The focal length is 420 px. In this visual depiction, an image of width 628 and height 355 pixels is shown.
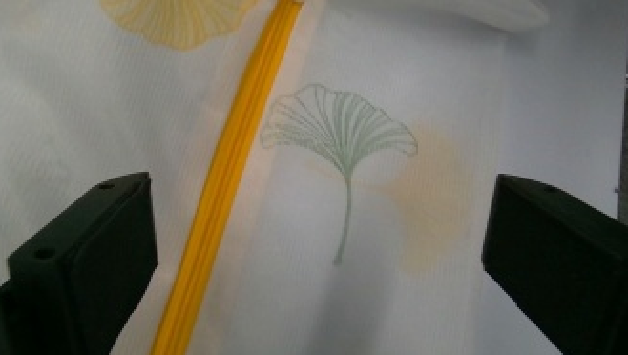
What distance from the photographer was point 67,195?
0.135 meters

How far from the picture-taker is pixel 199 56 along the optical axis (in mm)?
160

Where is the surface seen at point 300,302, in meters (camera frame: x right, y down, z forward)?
(-0.005, 0.041, 0.135)

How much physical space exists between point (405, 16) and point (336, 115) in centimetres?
6.0

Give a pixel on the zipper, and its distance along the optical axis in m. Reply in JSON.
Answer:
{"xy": [222, 205], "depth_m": 0.141}

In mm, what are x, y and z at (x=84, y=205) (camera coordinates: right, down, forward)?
(-46, 5, 80)

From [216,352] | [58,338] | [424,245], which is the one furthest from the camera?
[424,245]

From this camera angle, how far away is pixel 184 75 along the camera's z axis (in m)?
0.156

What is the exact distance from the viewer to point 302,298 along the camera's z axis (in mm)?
135

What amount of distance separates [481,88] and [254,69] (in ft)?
0.311

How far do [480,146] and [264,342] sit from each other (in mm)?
112

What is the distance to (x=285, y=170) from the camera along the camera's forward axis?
149 millimetres

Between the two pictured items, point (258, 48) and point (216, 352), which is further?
point (258, 48)

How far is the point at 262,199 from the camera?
0.144 m

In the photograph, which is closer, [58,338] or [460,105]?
[58,338]

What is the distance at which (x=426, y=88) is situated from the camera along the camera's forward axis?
17.4 centimetres

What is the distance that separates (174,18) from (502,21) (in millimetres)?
142

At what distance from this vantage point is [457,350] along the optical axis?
5.46 inches
